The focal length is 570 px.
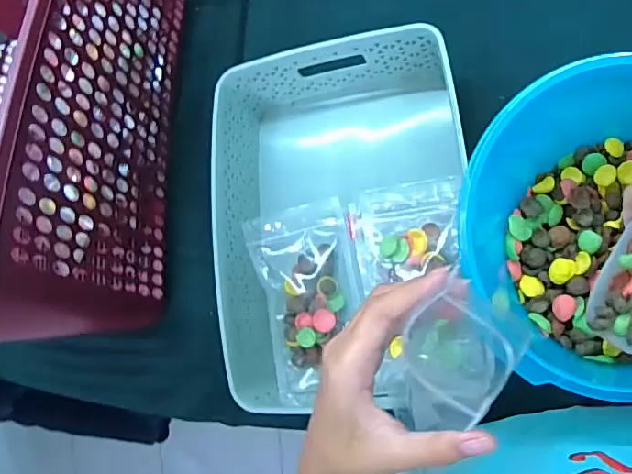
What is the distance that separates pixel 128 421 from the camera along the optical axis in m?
1.35

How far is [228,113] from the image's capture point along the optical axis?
21.25 inches

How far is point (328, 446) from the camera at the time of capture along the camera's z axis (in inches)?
10.62

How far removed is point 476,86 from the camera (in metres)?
0.49

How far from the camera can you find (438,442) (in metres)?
0.23

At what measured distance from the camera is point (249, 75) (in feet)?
1.77

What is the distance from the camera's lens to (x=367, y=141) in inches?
21.07

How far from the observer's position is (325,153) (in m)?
0.55

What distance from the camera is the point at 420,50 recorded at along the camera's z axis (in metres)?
0.49
